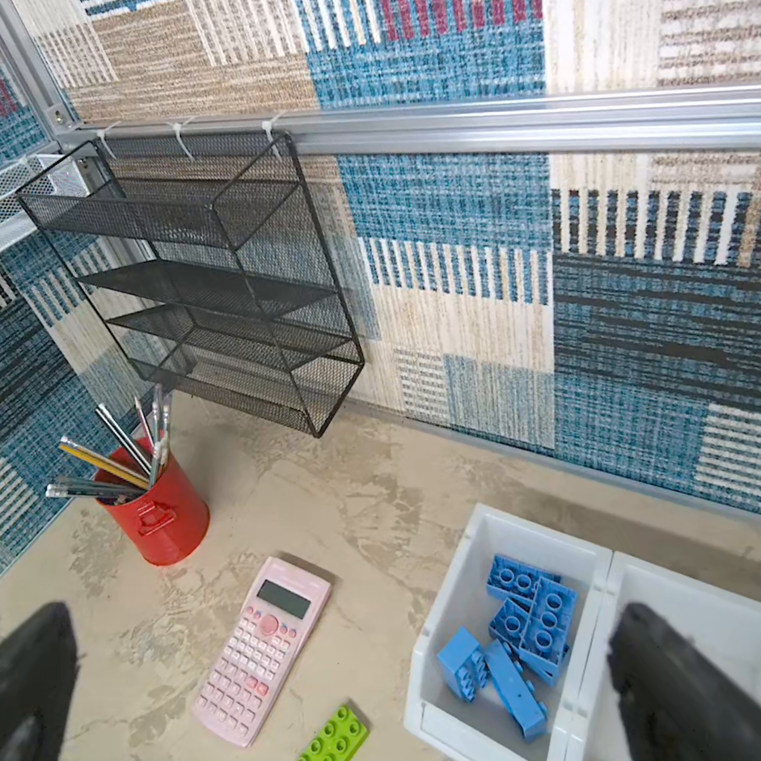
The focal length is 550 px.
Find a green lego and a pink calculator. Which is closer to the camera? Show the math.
Green lego: pixel (340, 736), depth ≈ 47.2 cm
Pink calculator: pixel (238, 689), depth ≈ 52.0 cm
Depths: 47.2 < 52.0
Closer to the camera: green lego
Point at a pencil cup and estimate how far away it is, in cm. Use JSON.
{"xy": [162, 521], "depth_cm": 62.0}
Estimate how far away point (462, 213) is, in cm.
53.0
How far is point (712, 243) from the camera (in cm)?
42.9
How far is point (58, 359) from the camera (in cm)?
80.7
